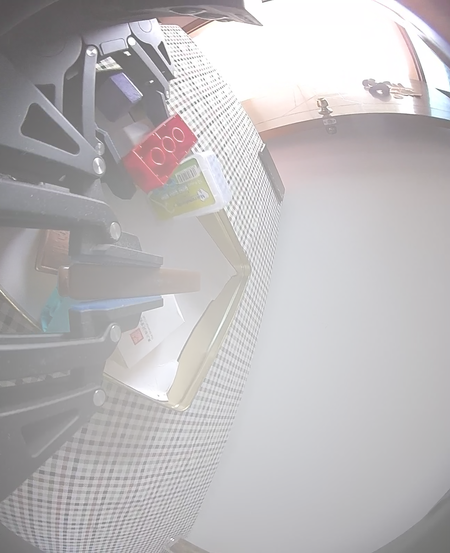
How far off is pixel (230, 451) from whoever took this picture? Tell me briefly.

The camera is 12.6 inches from pixel (230, 451).

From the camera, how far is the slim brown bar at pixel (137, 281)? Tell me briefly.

Looks like 4.2 inches.

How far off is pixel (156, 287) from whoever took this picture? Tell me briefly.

Roughly 4.6 inches from the viewpoint.

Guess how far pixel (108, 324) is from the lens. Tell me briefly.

Approximately 3.0 inches.

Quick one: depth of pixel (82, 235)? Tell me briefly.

The depth is 2.6 inches.

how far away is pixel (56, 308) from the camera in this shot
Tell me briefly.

The camera is 3.9 inches from pixel (56, 308).

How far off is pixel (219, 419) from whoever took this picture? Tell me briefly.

Approximately 12.2 inches.

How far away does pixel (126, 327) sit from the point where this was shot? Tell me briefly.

3.5 inches from the camera.

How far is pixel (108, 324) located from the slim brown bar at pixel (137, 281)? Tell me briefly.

Straight line: 1.4 inches.

